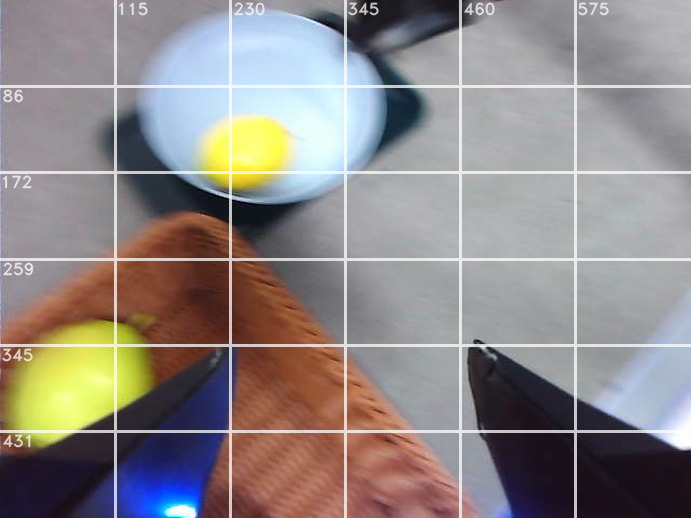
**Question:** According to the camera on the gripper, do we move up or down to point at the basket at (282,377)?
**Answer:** down

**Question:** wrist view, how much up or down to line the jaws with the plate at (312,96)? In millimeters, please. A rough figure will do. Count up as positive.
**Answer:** 53

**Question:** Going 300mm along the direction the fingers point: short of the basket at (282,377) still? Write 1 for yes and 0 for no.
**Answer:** 0

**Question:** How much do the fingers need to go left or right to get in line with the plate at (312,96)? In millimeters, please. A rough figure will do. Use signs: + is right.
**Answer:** -40

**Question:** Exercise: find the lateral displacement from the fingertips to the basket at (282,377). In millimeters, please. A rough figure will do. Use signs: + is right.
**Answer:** -53

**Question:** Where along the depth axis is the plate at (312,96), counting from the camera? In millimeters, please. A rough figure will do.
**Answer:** 479

